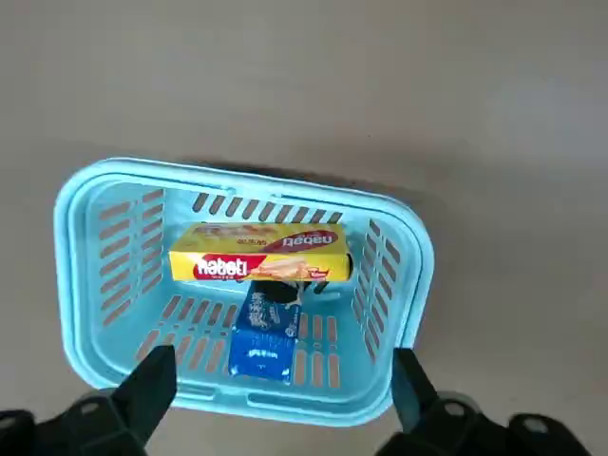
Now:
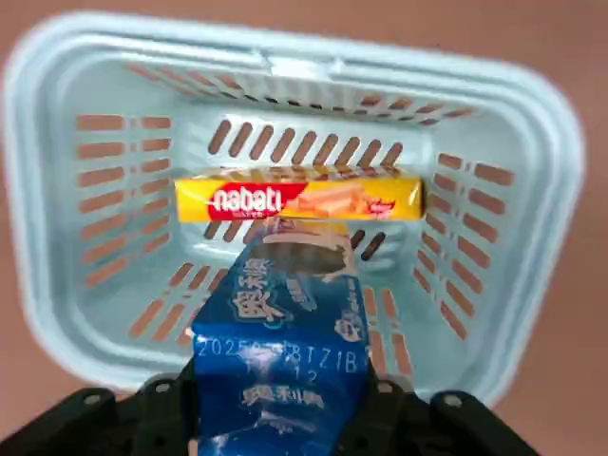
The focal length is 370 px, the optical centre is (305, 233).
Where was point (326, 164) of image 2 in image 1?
[284, 223]
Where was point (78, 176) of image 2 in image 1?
[100, 251]
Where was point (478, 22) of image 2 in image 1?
[398, 121]
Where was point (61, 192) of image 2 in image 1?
[89, 266]
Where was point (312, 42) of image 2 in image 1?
[260, 184]
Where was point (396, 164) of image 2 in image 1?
[339, 223]
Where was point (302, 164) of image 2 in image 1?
[266, 222]
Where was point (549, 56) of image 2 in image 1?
[451, 147]
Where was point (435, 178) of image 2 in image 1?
[367, 237]
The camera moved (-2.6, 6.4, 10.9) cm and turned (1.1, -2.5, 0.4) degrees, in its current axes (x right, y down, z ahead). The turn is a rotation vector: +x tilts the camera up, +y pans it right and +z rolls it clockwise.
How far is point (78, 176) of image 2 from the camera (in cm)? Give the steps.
Same point in image 1: (100, 251)
Lens distortion: small
Corrected for the turn = (100, 251) rotated by (-1.1, 2.5, -0.4) degrees = (121, 259)
Parallax in y = 259 - 176 = 83 px
Pixels from centre = 259 - 233 = 26 px
Depth = (focal length * move down - pixels from centre * move ahead) / parallax = (370 * 6.4 - 26 * 10.9) / 83 = (2368 - 283.4) / 83 = 2084.6 / 83 = 25.1 cm
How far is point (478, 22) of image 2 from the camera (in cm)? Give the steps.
Same point in image 1: (398, 121)
Lens distortion: small
Corrected for the turn = (398, 121) rotated by (-1.1, 2.5, -0.4) degrees = (414, 127)
Parallax in y = 127 - 22 = 105 px
Pixels from centre = 127 - 233 = -106 px
Depth = (focal length * move down - pixels from centre * move ahead) / parallax = (370 * 6.4 - (-106) * 10.9) / 105 = (2368 - (-1155.4)) / 105 = 3523.4 / 105 = 33.6 cm
